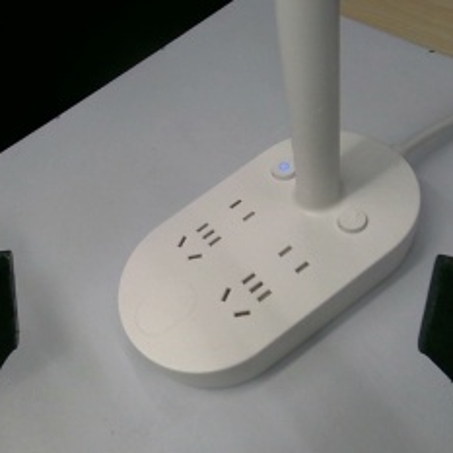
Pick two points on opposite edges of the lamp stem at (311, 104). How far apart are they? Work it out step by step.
Actual span ≈ 2.1 cm
Opposite edges: (291, 105), (340, 104)
Span in the image = √((340 - 291)² + (105 - 104)²) = 49 px
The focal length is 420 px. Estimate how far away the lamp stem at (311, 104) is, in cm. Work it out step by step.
Distance = focal length × actual span / span in the image = 420 × 2.1 / 49 = 18.0 cm
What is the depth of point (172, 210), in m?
0.303
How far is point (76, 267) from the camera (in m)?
0.300
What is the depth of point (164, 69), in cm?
40.9
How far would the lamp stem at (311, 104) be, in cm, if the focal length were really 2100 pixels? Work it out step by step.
Distance = focal length × actual span / span in the image = 2100 × 2.1 / 49 = 90.0 cm
